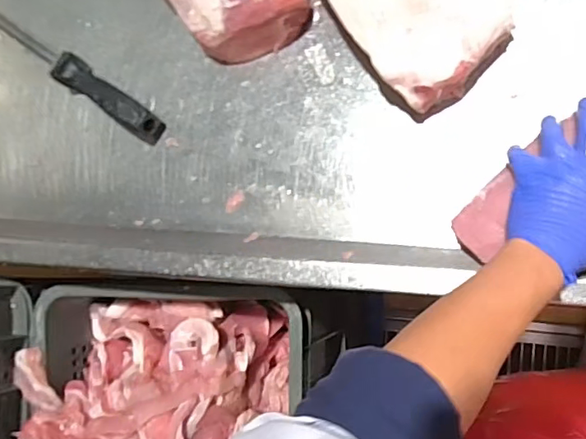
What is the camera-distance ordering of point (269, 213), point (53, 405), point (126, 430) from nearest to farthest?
point (269, 213) → point (126, 430) → point (53, 405)

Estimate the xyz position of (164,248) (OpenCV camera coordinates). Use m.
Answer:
(-0.130, 0.036, 0.611)

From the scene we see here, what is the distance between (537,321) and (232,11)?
1028 millimetres

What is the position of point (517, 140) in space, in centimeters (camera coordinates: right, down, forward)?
(23.4, -8.1, 52.1)

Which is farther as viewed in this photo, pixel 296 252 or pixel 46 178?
pixel 46 178

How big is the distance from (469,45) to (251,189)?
27.0 centimetres

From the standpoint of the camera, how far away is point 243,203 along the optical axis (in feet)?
1.980

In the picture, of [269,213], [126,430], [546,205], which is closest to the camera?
[546,205]

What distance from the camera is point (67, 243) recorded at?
0.646m

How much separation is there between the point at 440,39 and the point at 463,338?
11.64 inches

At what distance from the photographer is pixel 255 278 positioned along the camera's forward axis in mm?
565

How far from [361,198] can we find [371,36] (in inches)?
6.20

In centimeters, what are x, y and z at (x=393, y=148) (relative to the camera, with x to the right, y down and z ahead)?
(11.2, -7.4, 56.5)

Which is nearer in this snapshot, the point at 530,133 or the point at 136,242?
the point at 530,133

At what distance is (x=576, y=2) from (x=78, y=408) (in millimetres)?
764

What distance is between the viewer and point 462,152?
1.774 feet

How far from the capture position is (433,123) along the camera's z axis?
1.816 ft

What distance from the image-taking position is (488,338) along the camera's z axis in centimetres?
35.0

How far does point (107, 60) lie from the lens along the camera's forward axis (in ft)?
2.213

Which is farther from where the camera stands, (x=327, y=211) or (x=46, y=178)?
(x=46, y=178)

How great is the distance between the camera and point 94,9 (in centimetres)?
69.4

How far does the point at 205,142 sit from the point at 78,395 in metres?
0.389

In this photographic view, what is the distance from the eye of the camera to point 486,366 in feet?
1.130
